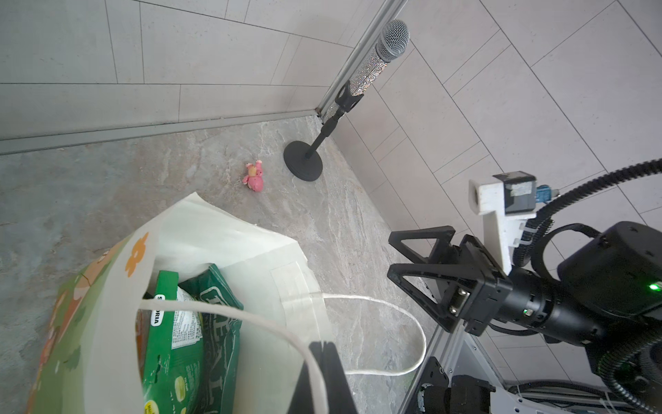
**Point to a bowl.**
I don't see any bowl in this image.

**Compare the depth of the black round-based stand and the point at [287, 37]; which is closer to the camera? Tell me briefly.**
Closer: the point at [287, 37]

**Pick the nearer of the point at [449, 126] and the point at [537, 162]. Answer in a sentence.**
The closer one is the point at [537, 162].

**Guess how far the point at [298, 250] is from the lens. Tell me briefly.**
211 mm or so.

